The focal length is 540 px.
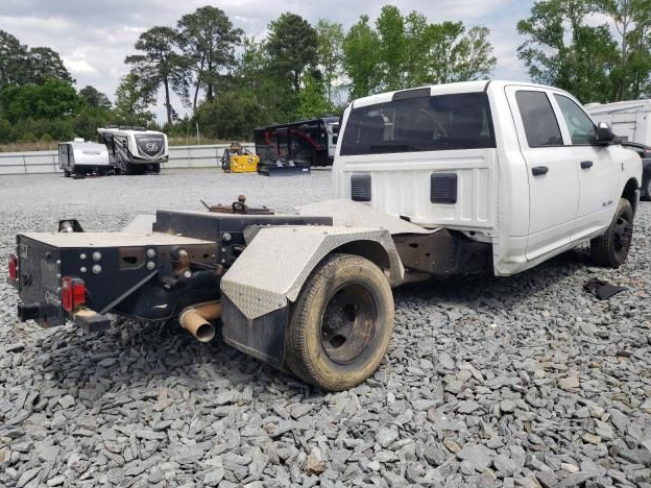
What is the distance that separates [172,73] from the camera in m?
63.6

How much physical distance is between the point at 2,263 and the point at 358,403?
576 cm

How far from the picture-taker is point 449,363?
12.5 ft

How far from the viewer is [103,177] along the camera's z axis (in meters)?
27.6

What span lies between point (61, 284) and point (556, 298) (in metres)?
4.33

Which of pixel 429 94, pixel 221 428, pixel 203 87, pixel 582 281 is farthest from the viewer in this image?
pixel 203 87

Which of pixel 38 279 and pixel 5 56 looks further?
pixel 5 56

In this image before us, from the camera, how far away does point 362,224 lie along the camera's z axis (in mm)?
4596

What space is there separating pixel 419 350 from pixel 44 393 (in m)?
2.52

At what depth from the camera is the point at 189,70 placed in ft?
211

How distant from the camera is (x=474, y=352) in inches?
157

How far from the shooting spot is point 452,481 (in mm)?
2592

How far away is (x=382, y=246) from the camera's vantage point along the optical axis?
3814 mm

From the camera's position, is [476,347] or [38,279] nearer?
[38,279]

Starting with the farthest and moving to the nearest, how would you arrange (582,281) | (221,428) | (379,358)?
(582,281) → (379,358) → (221,428)

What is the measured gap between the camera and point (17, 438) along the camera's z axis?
2.96 m

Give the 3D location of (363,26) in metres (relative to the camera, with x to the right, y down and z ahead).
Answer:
(3.44, -19.66, 49.24)

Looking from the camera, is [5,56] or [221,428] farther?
[5,56]

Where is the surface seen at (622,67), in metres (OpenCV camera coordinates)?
(21.21, -12.64, 38.81)

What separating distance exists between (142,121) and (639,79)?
46.8m

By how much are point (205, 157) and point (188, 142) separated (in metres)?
5.52

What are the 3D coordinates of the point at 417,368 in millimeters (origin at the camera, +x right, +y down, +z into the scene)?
(634, 856, 3733)

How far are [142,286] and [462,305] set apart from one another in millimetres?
2950
